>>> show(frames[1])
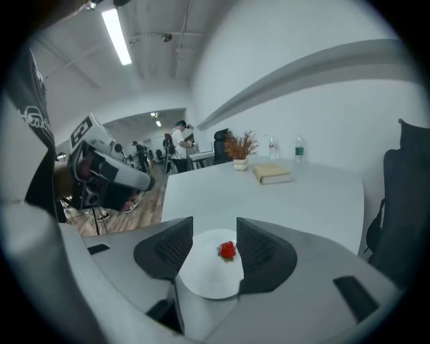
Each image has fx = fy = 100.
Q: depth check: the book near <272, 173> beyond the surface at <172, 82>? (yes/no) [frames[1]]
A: no
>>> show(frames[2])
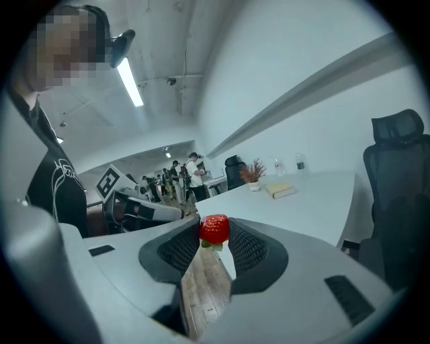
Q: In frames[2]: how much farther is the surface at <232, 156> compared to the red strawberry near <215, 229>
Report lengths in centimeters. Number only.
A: 176
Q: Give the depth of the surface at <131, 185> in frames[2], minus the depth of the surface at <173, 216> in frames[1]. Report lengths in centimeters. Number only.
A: -13
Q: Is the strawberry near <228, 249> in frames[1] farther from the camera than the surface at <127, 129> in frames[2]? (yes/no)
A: no
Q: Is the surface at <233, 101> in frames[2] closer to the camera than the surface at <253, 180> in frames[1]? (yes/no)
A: no
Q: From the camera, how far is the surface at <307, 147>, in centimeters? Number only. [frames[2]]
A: 72
